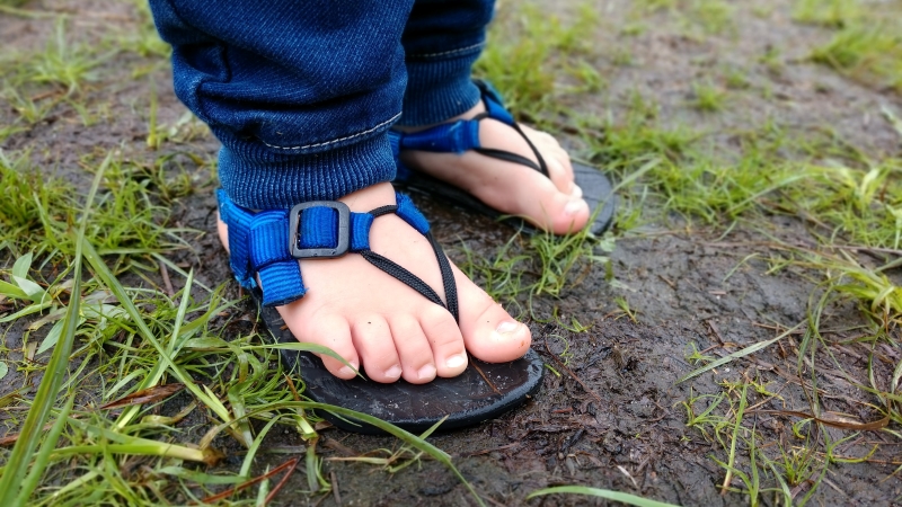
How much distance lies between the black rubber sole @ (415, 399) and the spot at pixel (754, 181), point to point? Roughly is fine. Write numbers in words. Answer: eighteen centimetres
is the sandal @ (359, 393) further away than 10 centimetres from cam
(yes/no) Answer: yes
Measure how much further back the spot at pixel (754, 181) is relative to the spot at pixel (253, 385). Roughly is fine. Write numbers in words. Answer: ten centimetres
